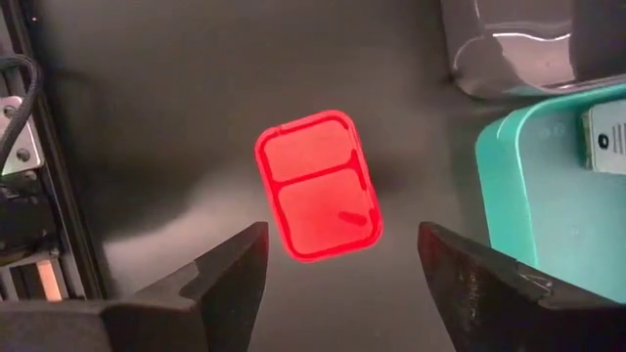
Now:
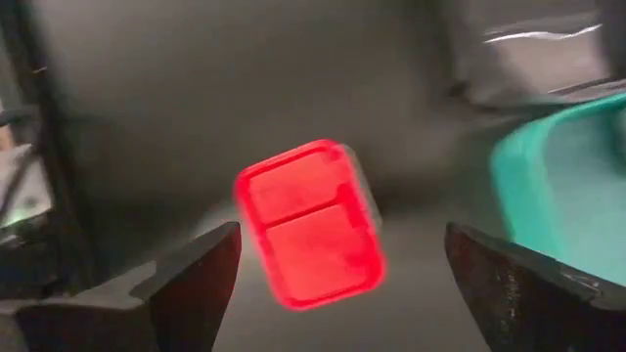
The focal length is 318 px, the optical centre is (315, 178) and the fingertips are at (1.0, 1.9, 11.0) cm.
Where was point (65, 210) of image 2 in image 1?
[55, 166]
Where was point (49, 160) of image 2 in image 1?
[40, 114]
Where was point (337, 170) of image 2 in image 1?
[350, 137]
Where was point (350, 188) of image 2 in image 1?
[358, 156]
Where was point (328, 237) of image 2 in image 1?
[334, 198]
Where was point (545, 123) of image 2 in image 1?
[528, 110]
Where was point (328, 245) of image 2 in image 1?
[334, 205]
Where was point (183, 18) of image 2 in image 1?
out of view
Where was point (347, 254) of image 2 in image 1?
[351, 214]
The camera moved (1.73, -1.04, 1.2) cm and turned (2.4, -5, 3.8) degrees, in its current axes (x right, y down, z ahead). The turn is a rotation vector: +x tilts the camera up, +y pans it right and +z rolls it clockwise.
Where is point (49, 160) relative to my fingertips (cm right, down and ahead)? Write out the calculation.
In image 1: (40, 114)
Lens distortion: small
With the camera's turn undone = (40, 114) rotated by (-2.4, 5, -3.8) degrees = (84, 148)
Parallax in x = 84 − 49 = 35 px
Pixels from centre = 84 − 315 = -231 px
Depth = (focal length × move right − pixels from centre × move ahead) / parallax = (318 × 1.73 − (-231) × 1.2) / 35 = (550.14 − (-277.2)) / 35 = 827.34 / 35 = 23.6 cm
Right of the camera ≈ -20.1 cm
Down from the camera ≈ -1.4 cm
From the fingertips = (right, down, depth) − fingertips = (-20.1, -1.4, 23.6) − (1.0, 1.9, 11.0) = (-21.1, -3.3, 12.6) cm
Between the fingers? no
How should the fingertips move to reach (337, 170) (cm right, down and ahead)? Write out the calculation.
In image 1: (350, 137)
Lens distortion: small
With the camera's turn undone = (350, 137) rotated by (-2.4, 5, -3.8) degrees = (376, 147)
Parallax in x = 376 − 337 = 39 px
Pixels from centre = 376 − 315 = 61 px
Depth = (focal length × move right − pixels from centre × move ahead) / parallax = (318 × 1.73 − 61 × 1.2) / 39 = (550.14 − 73.2) / 39 = 476.94 / 39 = 12.2 cm
Right of the camera = (x − centre x) × depth / focal length = (337 − 315) × 12.2 / 318 = 0.8 cm
Down from the camera = (y − centre y) × depth / focal length = (170 − 178) × 12.2 / 318 = -0.3 cm
From the fingertips = (right, down, depth) − fingertips = (0.8, -0.3, 12.2) − (1.0, 1.9, 11.0) = (-0.2, -2.2, 1.2) cm
Between the fingers? no
